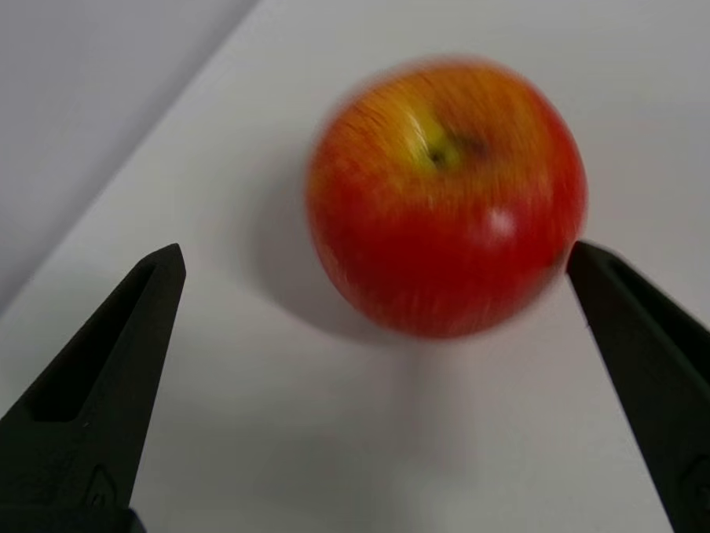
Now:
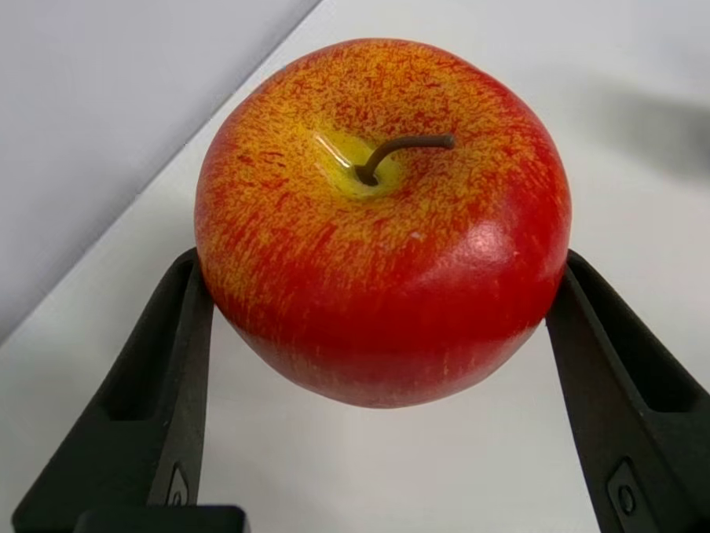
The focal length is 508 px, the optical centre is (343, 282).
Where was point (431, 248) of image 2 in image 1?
moved
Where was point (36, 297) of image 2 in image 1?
[124, 166]
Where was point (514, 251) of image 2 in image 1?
moved
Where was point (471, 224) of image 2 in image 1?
moved
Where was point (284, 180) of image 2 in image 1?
moved
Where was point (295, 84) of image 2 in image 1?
moved
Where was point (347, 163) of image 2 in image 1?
moved
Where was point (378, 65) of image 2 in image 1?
moved
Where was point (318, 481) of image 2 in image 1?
hidden
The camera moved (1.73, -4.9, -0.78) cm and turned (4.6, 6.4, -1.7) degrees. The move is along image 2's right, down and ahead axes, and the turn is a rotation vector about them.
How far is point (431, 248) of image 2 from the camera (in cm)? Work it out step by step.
Same point in image 1: it moved, so can't triangulate
Estimated depth ≈ 8.3 cm
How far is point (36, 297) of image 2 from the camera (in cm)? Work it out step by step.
Same point in image 1: (124, 166)
Lens distortion: small
Without the rotation = (124, 166) rotated by (-4.6, -6.4, 1.7) degrees = (60, 195)
Parallax in y = 195 − 297 = -102 px
Pixels from centre = 195 − 282 = -87 px
Depth = (focal length × move down − pixels from centre × move ahead) ÷ parallax = (508 × (-4.9) − (-87) × (-0.78)) ÷ (-102) = (-2489.2 − 67.86) ÷ (-102) = -2557.06 ÷ (-102) = 25.1 cm
